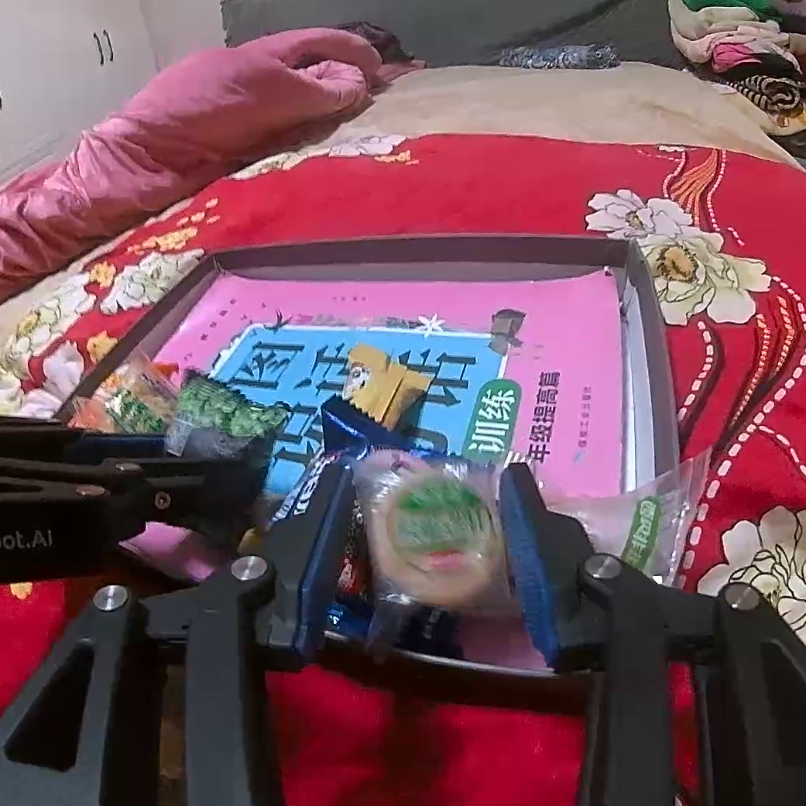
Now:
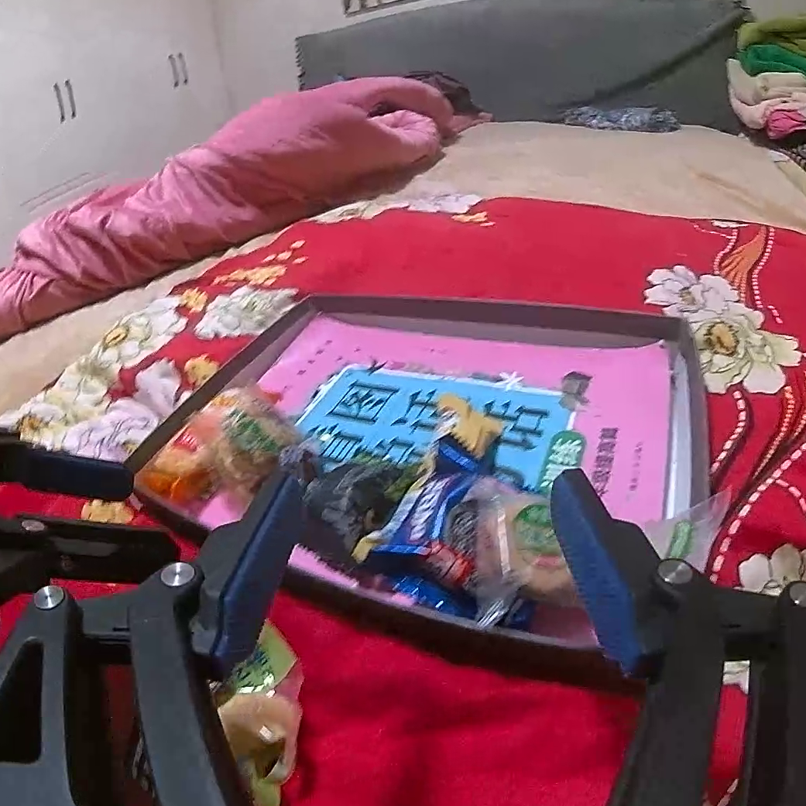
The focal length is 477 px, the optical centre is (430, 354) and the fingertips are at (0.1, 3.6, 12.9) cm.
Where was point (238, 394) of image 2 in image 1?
[127, 370]
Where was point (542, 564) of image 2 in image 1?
[439, 568]
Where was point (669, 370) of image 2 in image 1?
[618, 300]
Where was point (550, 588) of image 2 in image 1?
[460, 596]
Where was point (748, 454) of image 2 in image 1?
[721, 395]
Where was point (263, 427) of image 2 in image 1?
[149, 404]
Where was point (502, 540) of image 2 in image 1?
[378, 537]
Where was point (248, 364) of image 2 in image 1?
[147, 335]
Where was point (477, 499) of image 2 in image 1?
[361, 481]
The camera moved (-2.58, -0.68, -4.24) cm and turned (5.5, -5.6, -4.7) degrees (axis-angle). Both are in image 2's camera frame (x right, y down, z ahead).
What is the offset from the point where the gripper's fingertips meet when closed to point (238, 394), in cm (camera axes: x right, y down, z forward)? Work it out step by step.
Same point in image 1: (127, 370)
Lens distortion: too large to triangulate
Depth by eye ≈ 29.0 cm
Right of the camera ≈ -12.4 cm
Down from the camera ≈ 2.6 cm
Offset = (right, down, depth) − fingertips = (-12.4, 2.6, 29.0) − (0.1, 3.6, 12.9) = (-12.5, -1.0, 16.1) cm
Between the fingers? no
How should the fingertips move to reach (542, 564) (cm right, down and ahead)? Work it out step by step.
Same point in image 1: (439, 568)
Lens distortion: too large to triangulate
Depth by eye ≈ 14.6 cm
Right of the camera ≈ 3.8 cm
Down from the camera ≈ 7.1 cm
Offset = (right, down, depth) − fingertips = (3.8, 7.1, 14.6) − (0.1, 3.6, 12.9) = (3.7, 3.5, 1.7) cm
Between the fingers? no
